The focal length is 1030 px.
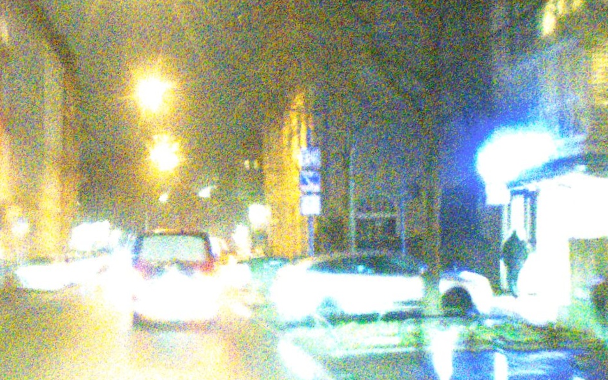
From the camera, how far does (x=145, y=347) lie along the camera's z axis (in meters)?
16.7

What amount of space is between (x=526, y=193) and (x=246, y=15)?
18490mm

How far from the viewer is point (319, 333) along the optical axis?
57.6 ft

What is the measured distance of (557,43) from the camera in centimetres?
2801

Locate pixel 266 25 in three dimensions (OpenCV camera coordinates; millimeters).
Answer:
(-566, -2334, 15546)

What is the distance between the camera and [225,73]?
1820cm

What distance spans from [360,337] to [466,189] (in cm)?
2750

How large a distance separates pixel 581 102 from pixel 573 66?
1.12 m

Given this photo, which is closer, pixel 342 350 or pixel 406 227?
pixel 342 350

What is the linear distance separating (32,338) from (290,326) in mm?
5700

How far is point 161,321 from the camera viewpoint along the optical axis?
2036cm

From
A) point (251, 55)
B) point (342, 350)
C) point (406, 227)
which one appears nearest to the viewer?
point (342, 350)

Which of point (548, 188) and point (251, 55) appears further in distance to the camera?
point (548, 188)

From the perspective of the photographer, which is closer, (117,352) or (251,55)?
(117,352)

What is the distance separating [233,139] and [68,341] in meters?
9.83

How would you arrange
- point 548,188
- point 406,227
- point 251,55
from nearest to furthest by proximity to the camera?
1. point 251,55
2. point 548,188
3. point 406,227

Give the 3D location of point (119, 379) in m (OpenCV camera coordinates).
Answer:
(-2.25, 2.21, 12.35)

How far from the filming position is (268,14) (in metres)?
15.2

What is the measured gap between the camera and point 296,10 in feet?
49.0

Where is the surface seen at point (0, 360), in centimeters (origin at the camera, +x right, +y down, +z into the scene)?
(-446, 239, 1474)

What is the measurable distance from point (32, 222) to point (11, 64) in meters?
8.41

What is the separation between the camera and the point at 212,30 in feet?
50.9

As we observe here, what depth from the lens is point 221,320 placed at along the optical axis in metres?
20.8
